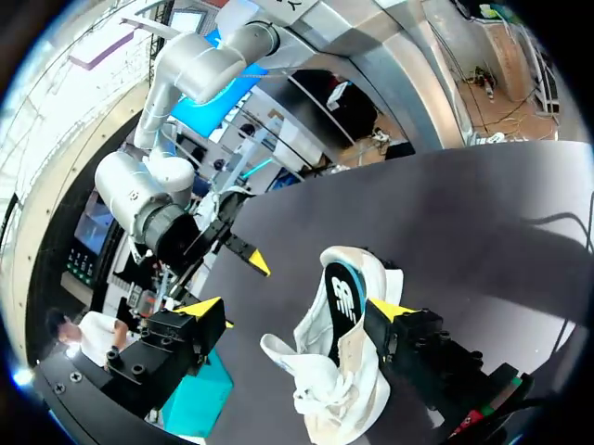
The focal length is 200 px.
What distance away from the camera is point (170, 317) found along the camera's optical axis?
69mm

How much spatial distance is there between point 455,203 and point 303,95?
1.926 m

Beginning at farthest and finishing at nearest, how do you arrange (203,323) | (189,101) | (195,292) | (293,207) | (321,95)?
(195,292), (321,95), (189,101), (293,207), (203,323)

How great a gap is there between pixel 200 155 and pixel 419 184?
5.418 metres

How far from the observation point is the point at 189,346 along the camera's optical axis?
0.211 feet

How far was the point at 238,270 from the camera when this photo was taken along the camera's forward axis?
691 millimetres

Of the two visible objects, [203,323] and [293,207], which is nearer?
[203,323]

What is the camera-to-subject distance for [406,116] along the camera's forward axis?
51.6cm

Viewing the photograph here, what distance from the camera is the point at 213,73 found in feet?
0.880

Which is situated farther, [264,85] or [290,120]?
[290,120]

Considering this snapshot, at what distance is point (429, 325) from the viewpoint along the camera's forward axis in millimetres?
57

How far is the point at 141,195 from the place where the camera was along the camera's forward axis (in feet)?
0.714

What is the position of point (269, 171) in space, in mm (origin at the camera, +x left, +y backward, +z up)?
(507, -3770, 1095)

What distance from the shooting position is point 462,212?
0.214 metres

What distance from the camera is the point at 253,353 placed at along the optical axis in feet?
1.285

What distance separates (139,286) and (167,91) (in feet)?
21.573

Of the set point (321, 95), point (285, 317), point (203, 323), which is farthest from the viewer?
point (321, 95)

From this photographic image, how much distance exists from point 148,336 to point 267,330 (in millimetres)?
399

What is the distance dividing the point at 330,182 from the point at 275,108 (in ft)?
5.363

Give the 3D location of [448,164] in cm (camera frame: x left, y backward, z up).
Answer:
(-27.9, -26.3, 11.4)

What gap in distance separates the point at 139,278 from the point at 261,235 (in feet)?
20.347

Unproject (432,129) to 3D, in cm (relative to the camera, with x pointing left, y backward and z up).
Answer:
(-45.6, -47.7, 32.7)

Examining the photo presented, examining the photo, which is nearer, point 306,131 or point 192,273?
point 192,273
